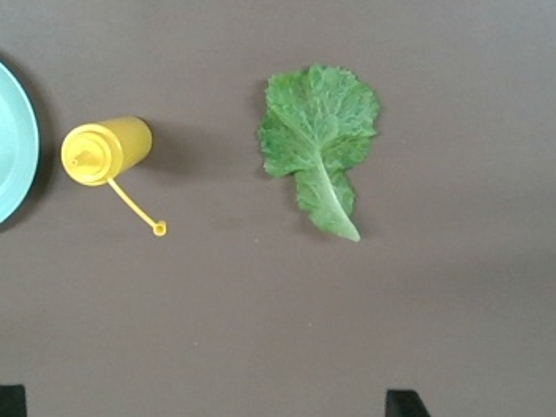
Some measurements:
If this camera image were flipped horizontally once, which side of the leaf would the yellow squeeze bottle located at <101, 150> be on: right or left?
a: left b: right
b
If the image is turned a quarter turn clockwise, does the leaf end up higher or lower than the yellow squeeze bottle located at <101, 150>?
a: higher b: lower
b
